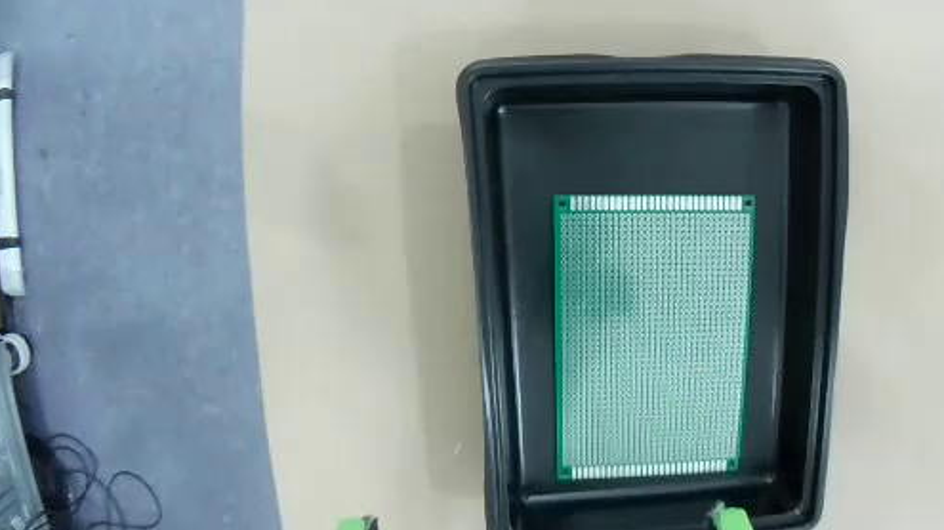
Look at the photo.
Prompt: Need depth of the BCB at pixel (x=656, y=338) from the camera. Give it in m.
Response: Depth: 0.275 m.

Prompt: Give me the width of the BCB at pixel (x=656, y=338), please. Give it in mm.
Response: 79 mm or so.

